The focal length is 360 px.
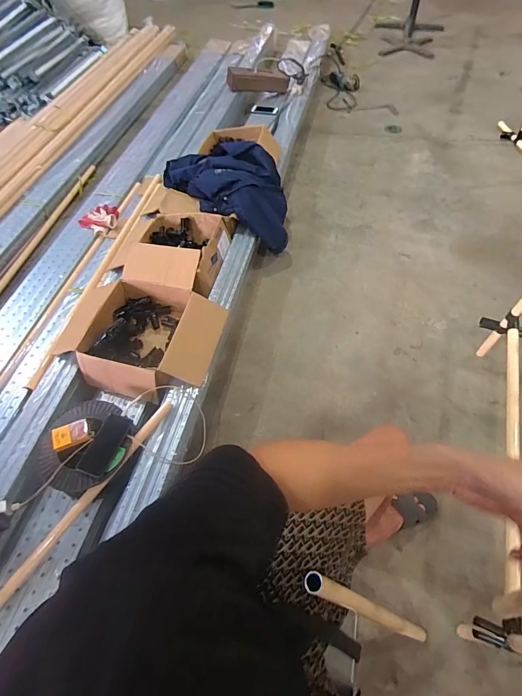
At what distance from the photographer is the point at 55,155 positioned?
195.5 centimetres

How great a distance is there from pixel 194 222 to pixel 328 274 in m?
0.582

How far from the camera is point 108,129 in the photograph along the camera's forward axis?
7.160 ft

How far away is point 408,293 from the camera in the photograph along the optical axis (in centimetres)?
143.3

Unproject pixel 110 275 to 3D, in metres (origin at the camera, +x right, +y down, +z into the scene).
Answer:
(-0.574, -0.277, 1.379)

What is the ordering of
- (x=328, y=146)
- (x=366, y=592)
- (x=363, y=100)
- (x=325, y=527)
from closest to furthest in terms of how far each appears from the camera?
(x=325, y=527)
(x=366, y=592)
(x=328, y=146)
(x=363, y=100)

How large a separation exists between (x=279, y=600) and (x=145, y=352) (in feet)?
2.803

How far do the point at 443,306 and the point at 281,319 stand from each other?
24.51 inches

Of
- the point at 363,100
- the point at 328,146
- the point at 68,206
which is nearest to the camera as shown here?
the point at 68,206

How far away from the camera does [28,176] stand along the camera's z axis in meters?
1.847

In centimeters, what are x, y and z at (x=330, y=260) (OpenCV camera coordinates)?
(30.2, -37.8, 156.4)

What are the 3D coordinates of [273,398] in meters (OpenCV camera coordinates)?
(0.041, 0.169, 1.203)

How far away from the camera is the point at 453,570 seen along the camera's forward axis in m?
0.932

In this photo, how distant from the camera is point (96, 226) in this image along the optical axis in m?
1.586

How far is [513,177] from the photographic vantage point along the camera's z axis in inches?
70.53

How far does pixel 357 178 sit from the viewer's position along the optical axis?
6.161ft

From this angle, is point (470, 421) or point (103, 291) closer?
point (470, 421)

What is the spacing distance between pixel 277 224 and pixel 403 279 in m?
0.557

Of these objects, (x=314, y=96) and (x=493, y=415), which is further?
(x=314, y=96)

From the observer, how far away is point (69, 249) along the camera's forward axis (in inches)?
59.13

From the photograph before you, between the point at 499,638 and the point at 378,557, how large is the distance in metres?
0.293

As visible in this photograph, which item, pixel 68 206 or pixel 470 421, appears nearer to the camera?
pixel 470 421

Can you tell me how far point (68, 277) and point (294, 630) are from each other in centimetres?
141.6
